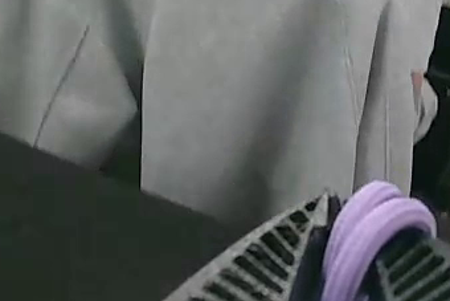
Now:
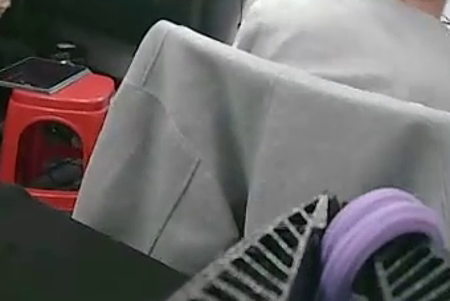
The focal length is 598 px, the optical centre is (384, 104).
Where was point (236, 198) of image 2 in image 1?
[130, 66]
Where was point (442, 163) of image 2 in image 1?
[352, 32]
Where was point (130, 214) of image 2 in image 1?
[10, 83]
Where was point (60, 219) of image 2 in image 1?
out of view
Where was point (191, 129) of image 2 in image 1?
out of view
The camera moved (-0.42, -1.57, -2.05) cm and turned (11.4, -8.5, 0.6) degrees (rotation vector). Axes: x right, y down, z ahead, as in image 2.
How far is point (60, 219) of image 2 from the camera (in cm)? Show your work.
In image 1: out of view, so can't triangulate
Depth by eye ≈ 71.8 cm
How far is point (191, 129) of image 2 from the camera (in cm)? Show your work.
In image 1: out of view, so can't triangulate
Depth by eye ≈ 84.5 cm
